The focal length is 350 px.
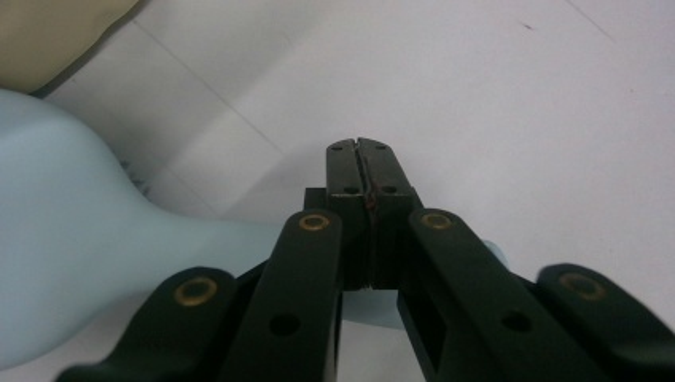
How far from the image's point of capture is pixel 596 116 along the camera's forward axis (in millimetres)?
131

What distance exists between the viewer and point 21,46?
97 millimetres

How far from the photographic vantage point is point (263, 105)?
0.407 feet

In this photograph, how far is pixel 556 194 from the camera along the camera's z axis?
128 millimetres

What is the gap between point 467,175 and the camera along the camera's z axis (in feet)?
0.414

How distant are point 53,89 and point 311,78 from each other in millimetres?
90

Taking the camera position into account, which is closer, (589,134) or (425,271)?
(425,271)

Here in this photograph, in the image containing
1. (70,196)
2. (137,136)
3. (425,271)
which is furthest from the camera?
(137,136)

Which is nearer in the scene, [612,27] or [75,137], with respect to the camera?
[75,137]

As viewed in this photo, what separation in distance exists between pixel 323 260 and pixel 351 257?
0.019 metres

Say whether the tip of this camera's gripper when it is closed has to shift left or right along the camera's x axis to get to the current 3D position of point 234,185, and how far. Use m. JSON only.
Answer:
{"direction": "left", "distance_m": 0.041}

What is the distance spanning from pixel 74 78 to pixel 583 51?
0.190 metres

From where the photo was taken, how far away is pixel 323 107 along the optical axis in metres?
0.125

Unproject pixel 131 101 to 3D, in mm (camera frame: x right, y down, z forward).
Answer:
(-73, -32, 122)

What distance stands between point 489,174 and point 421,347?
0.258ft

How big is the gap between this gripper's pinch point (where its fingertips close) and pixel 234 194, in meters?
0.043

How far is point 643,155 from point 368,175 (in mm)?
119

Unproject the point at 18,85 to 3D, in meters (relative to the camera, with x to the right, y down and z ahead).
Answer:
(-0.099, -0.033, 0.106)

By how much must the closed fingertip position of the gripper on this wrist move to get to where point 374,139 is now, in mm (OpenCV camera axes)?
(9, -14, 18)

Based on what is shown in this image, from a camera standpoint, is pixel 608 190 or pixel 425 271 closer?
pixel 425 271

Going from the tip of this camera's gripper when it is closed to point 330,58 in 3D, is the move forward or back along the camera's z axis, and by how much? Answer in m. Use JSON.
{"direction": "forward", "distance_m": 0.019}

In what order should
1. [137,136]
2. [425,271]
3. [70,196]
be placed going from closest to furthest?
[425,271]
[70,196]
[137,136]

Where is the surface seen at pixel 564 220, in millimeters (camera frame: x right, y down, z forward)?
(84, 11, 127)

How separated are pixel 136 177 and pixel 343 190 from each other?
3.20 inches

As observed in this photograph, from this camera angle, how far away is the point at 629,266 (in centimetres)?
12.7

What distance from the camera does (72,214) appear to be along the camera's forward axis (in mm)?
83

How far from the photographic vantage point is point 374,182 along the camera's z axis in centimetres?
8.2
